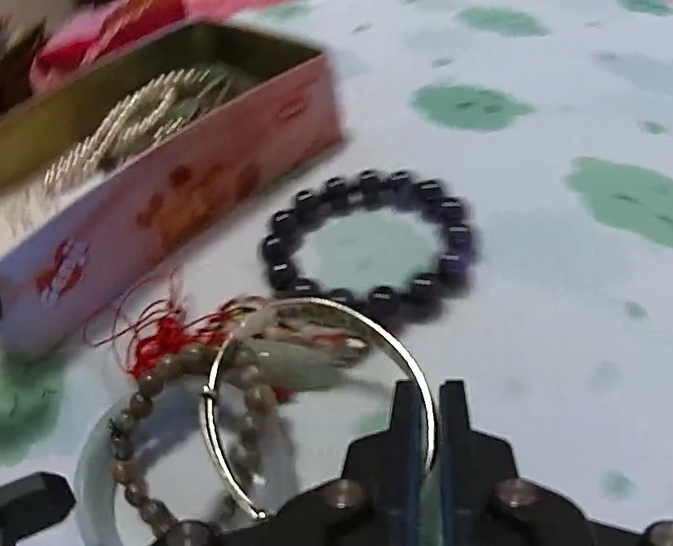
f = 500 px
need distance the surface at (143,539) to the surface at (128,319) 9.1 cm
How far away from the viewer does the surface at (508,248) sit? 17.6 cm
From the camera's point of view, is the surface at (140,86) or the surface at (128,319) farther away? the surface at (140,86)
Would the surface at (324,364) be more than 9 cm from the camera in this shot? yes
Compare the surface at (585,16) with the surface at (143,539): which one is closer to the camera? the surface at (143,539)
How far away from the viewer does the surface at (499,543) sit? 6.9 cm
